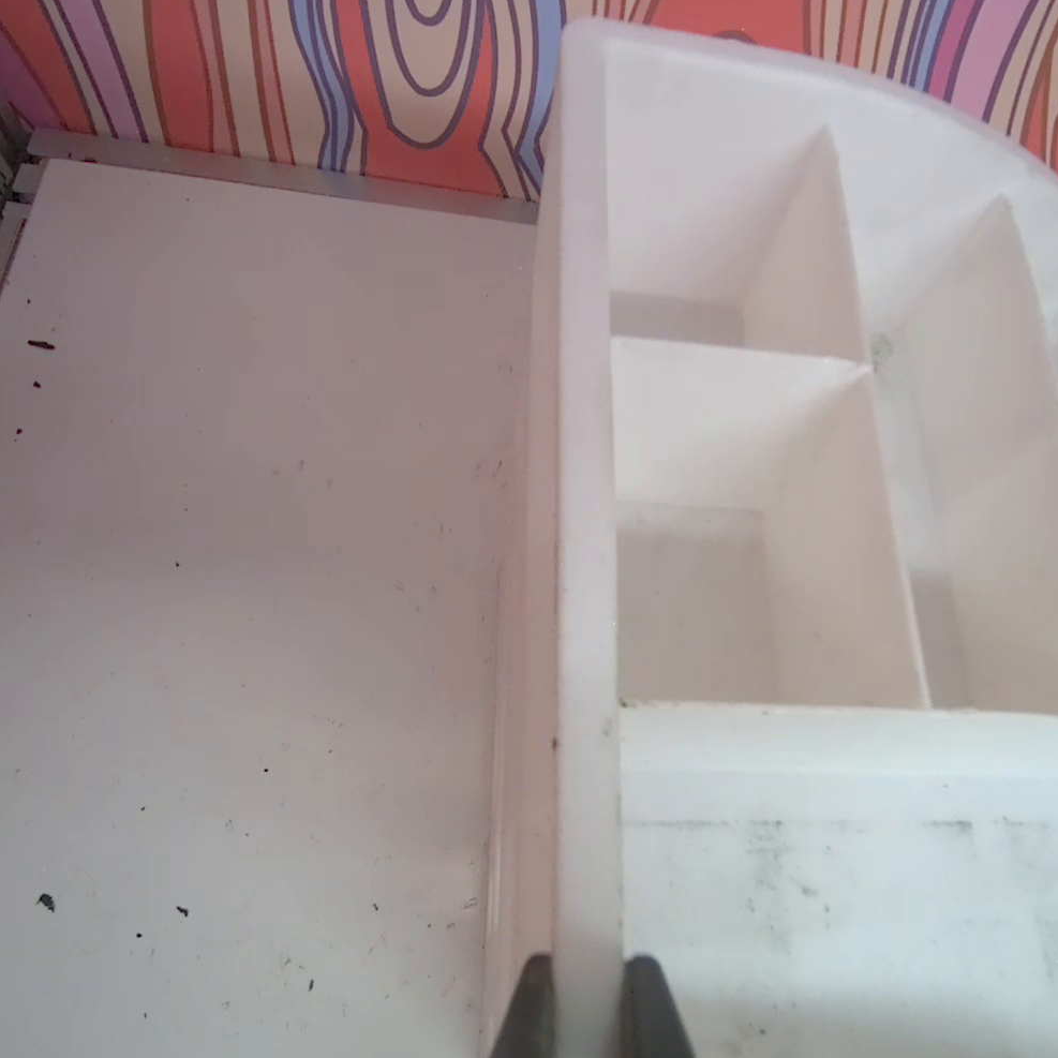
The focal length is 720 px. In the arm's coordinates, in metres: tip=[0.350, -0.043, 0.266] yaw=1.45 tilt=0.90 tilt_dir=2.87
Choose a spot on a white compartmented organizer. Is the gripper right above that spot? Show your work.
White compartmented organizer: pixel (893, 763)
Going straight down, the gripper lands at: (587, 1000)
Offset right in the picture ≈ 0.072 m
Offset up in the picture ≈ 0.038 m
Picture right, in the arm's axes = (cos(yaw), sin(yaw)) = (cos(1.45), sin(1.45)) = (0.121, 0.993)
Picture up, in the arm's axes = (-sin(yaw), cos(yaw)) = (-0.993, 0.121)
Move = offset right × picture right + offset up × picture up = 0.072 × (0.121, 0.993) + 0.038 × (-0.993, 0.121) = (-0.029, 0.076) m
Target = tip + move = (0.350, -0.043) + (-0.029, 0.076) = (0.321, 0.033) m
Distance to move = √((-0.029)² + 0.076²) = 0.081 m
Lined up (within 0.02 m)? 0.081 ≥ 0.02, so no
